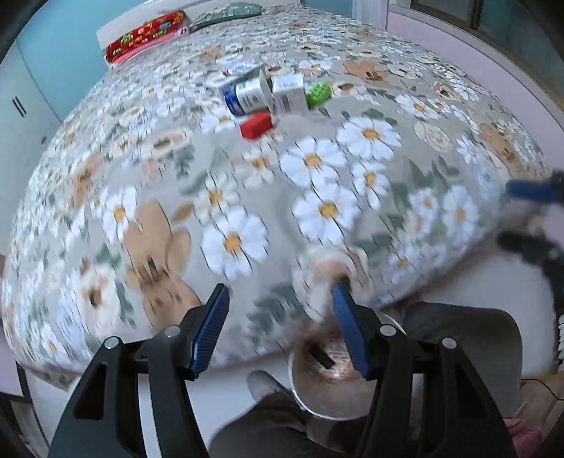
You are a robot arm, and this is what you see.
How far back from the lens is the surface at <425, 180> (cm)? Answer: about 21.2 cm
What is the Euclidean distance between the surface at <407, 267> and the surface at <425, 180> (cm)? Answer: about 10.3 cm
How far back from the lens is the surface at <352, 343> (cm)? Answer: about 8.2 cm
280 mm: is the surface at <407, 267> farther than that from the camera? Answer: no
